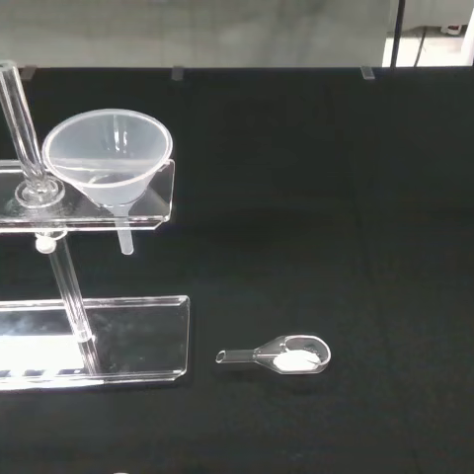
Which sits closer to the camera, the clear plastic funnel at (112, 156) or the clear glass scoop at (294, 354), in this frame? the clear plastic funnel
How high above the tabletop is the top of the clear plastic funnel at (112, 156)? approximately 22.2 cm
